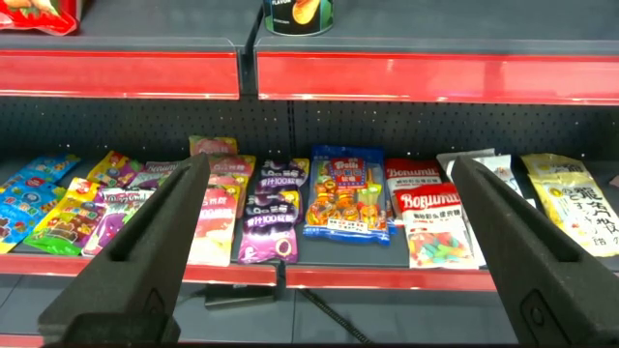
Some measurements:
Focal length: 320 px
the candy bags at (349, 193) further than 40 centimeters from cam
Yes

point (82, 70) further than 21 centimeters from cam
Yes

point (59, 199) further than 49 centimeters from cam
Yes

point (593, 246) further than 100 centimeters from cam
No

